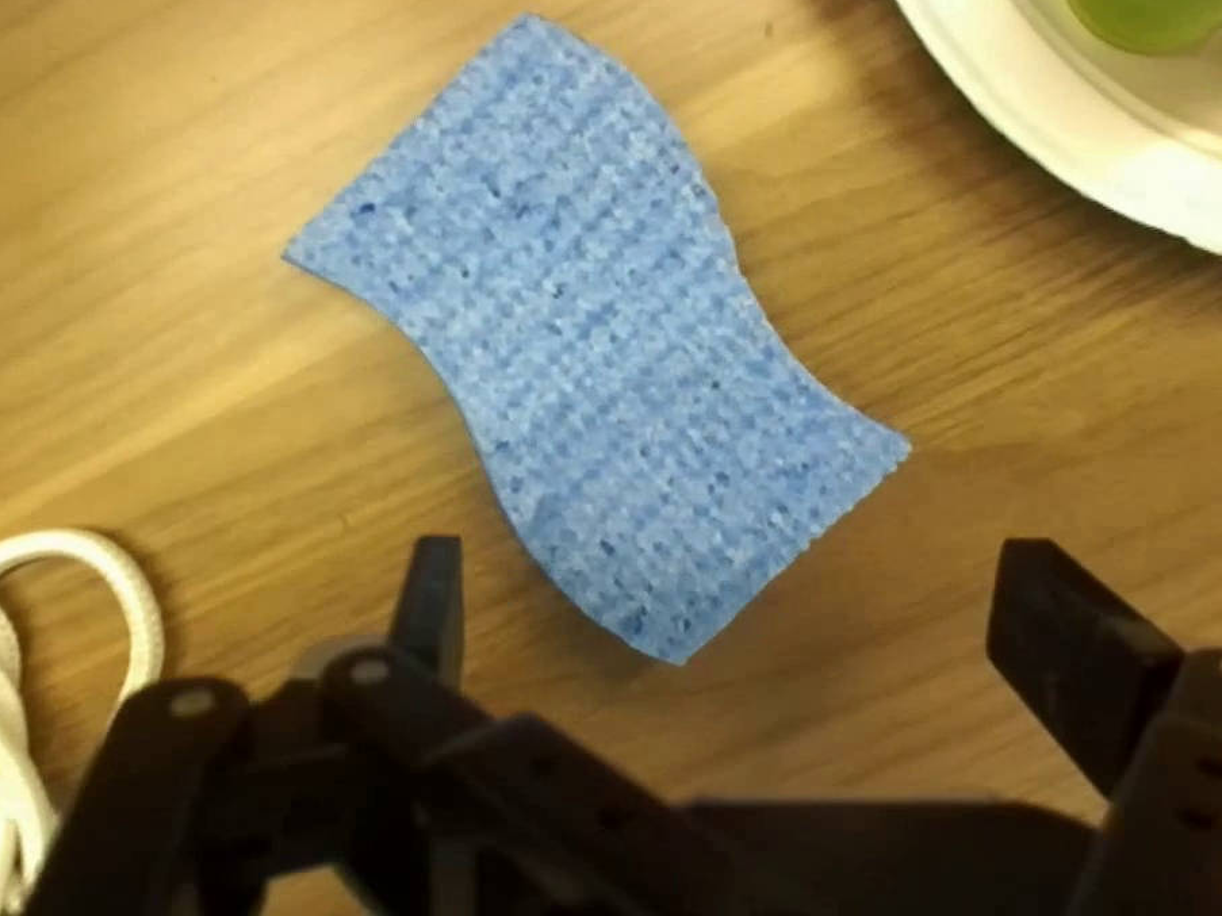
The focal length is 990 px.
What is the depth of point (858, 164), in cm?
20.1
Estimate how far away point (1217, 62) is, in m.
0.198
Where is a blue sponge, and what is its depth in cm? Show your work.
Position in the image: (524, 234)
Opposite edges: (420, 117), (787, 563)
Span in the image = √((787 - 420)² + (563 - 117)²) = 578 px
Real span ≈ 10.7 cm
Depth = focal length · real span / span in the image = 990 · 10.7 / 578 = 18.3 cm
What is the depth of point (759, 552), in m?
0.188
